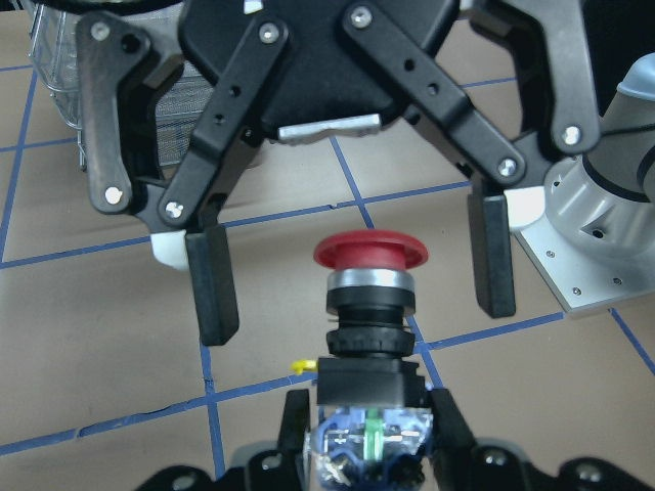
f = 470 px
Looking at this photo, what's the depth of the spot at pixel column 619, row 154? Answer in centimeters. 54.5
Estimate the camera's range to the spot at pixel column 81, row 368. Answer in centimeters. 51.0
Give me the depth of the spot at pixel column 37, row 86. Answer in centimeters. 82.5
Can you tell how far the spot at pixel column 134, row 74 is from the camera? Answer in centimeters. 14.1
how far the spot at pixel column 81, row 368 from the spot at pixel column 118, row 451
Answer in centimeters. 10.5
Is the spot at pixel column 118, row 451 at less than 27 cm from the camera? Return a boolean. false
